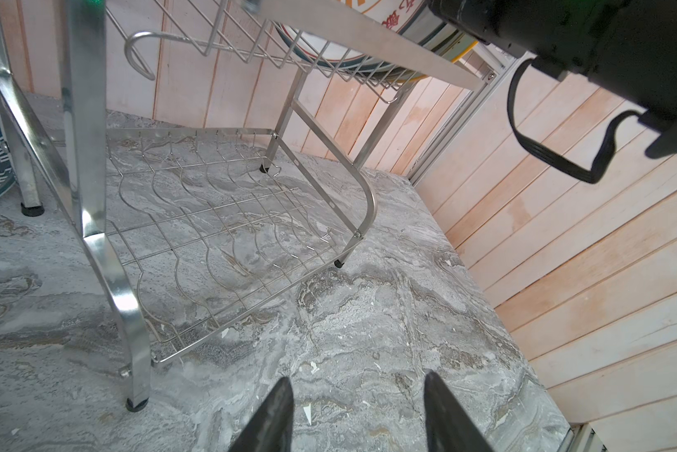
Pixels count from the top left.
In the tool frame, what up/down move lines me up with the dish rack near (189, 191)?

Down 5 cm.

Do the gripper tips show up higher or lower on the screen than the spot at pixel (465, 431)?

Higher.

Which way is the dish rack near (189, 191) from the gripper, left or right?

Left.

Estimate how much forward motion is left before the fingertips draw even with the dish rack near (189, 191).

33 cm.

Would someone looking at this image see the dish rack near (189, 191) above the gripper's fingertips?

Yes.

